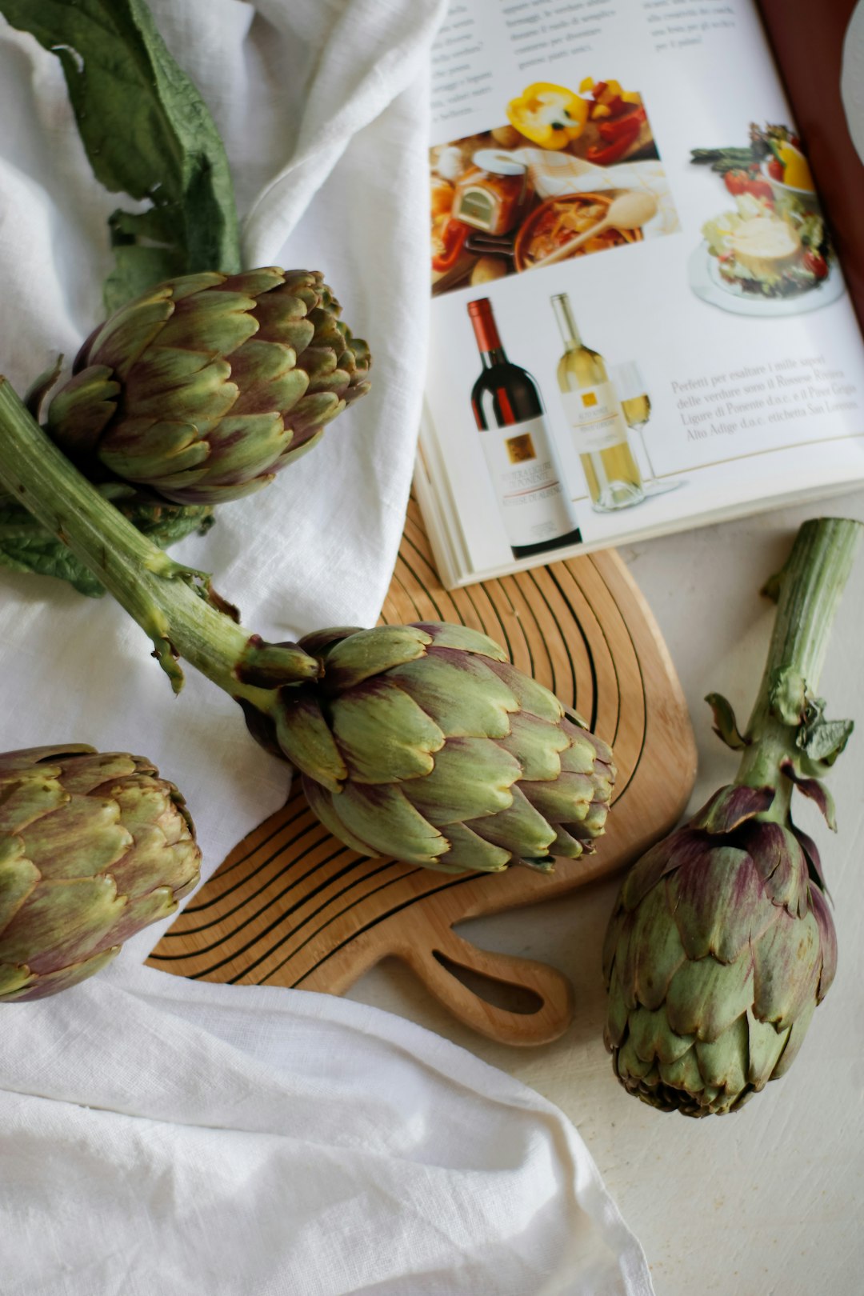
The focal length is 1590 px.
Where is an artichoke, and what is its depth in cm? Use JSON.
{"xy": [439, 752], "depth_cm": 48.1}
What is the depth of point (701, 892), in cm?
52.0
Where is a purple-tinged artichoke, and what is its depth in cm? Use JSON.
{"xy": [210, 384], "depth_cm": 46.7}
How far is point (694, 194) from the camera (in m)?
0.591
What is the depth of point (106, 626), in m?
0.539
